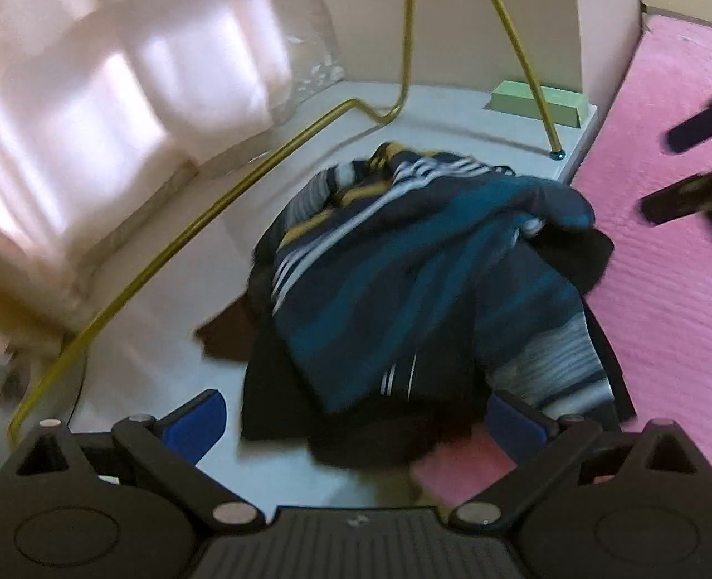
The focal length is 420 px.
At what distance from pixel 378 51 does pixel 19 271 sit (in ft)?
3.256

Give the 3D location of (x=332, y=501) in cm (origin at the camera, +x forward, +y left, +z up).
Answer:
(40.4, 2.6, -22.7)

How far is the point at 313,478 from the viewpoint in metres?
0.428

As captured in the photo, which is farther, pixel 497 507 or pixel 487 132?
pixel 487 132

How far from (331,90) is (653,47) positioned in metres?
1.031

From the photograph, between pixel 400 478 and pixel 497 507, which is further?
pixel 400 478

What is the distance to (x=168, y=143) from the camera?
911mm

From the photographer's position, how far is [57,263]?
28.73 inches

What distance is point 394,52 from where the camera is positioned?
3.084 feet

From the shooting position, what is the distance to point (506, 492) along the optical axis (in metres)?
0.068

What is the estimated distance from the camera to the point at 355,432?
0.418m

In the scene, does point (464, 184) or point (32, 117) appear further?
point (32, 117)

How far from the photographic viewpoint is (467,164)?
0.425m

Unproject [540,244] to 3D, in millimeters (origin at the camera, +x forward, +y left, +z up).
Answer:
(426, -204, 52)

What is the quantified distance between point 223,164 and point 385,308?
75.0 centimetres

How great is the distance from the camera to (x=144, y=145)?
866 millimetres

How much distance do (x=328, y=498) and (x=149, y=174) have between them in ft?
2.797
